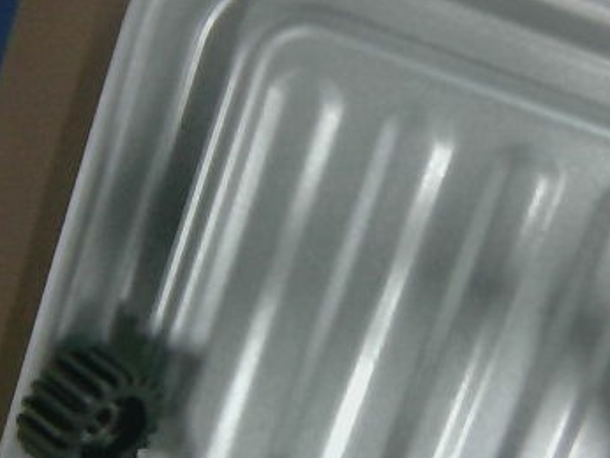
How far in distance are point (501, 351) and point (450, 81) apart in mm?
50

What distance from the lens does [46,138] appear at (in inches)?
5.93

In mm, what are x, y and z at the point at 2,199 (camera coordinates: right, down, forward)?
(-54, -5, 153)

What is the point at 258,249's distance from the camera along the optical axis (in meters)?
0.148

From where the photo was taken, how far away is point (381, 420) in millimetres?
152

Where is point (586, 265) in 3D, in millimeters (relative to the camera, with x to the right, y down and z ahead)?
(50, 7, 143)

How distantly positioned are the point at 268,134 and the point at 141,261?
32 mm

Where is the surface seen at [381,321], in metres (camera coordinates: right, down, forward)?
(0.014, 0.017, 0.149)

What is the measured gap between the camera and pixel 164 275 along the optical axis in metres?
0.151

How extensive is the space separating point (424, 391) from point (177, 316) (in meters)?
0.047

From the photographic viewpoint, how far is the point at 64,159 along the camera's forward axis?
15.1cm

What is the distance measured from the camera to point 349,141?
0.144 m

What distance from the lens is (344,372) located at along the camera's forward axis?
15.1 centimetres

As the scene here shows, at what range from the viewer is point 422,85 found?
14.1cm

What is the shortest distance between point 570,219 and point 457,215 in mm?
20

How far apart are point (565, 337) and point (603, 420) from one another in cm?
1.8

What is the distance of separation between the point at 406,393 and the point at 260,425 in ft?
0.091

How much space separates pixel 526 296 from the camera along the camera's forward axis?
14.5cm
